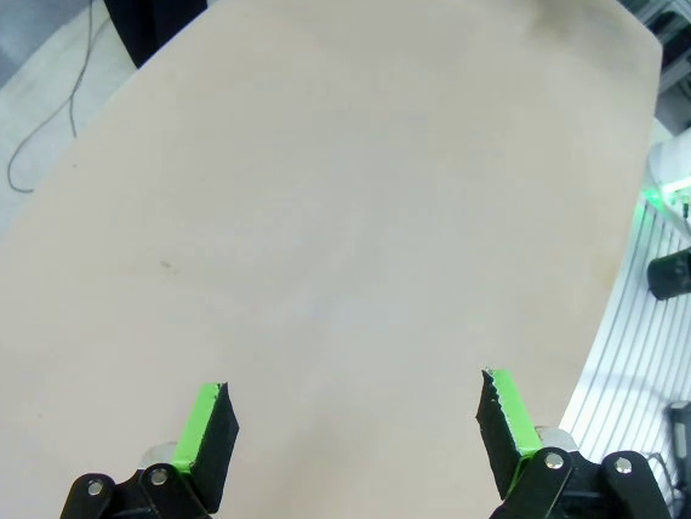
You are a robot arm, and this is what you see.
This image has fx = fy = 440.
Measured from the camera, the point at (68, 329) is 13.8 inches away.
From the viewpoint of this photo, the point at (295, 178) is 16.9 inches away.
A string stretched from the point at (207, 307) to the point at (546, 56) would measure 22.5 inches.
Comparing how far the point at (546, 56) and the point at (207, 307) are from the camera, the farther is the point at (546, 56).
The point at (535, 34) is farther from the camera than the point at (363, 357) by 6.6 inches.
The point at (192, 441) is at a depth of 4.0 inches.
